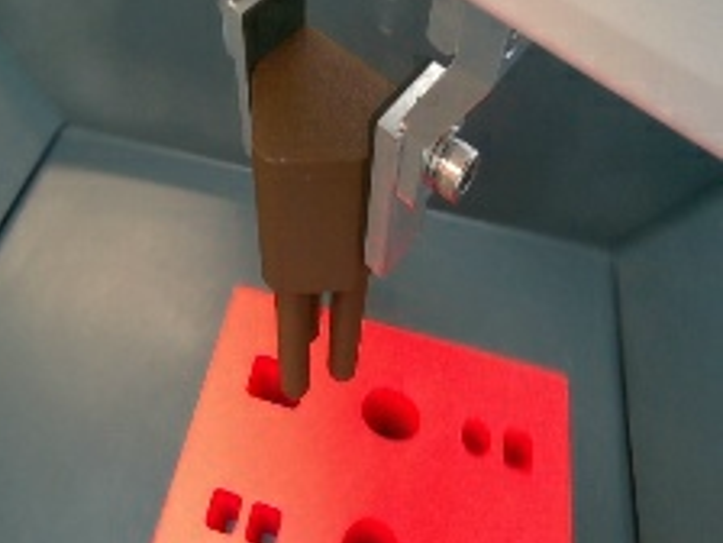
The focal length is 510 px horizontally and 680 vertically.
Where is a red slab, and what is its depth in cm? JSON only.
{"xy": [450, 463], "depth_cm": 30.4}
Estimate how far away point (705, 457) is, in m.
0.310
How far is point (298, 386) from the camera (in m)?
0.189
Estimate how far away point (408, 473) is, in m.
0.302
